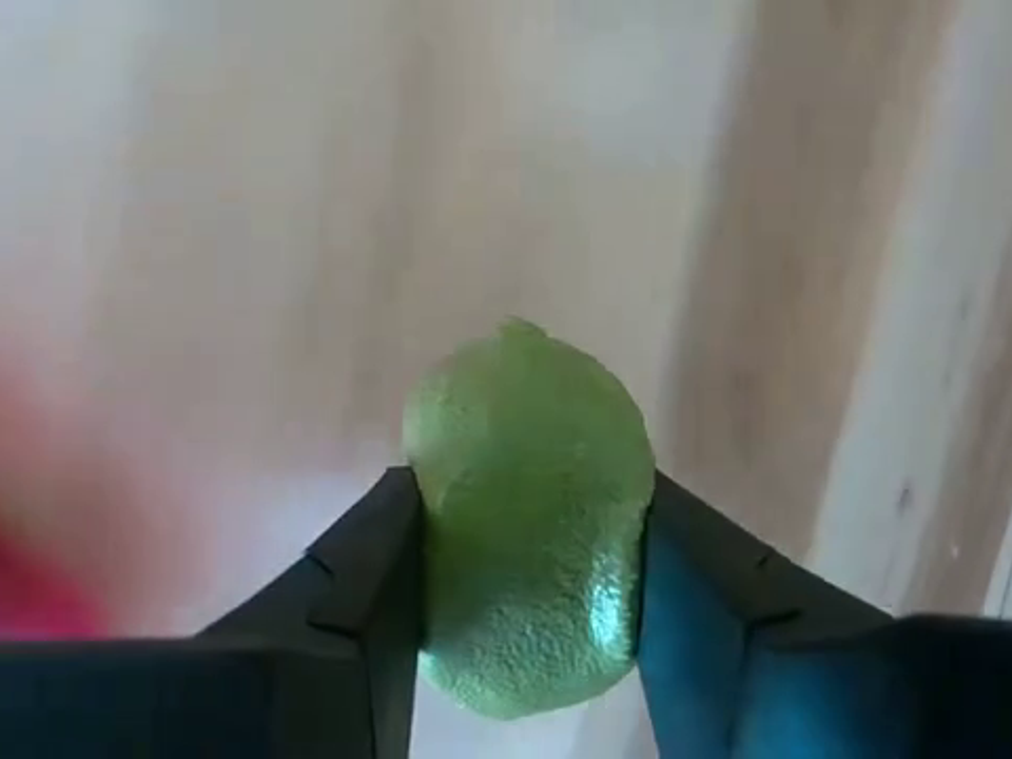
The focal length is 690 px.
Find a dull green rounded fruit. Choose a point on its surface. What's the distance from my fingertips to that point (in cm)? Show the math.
Where the fingertips would meet: pixel (521, 504), depth ≈ 11.0 cm
Dull green rounded fruit: pixel (528, 528), depth ≈ 9.0 cm
Ahead = object depth − fingertip depth = 9.0 − 11.0 = -2.0 cm
Right of the fingertips ≈ -0.1 cm
Down from the fingertips ≈ 0.0 cm
Total distance = √(ahead² + right² + down²) = √((-2.0)² + (-0.1)² + 0.0²) = 2.0 cm
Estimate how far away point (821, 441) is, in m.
0.161
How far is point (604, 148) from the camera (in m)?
0.155
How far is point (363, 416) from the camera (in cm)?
16.3
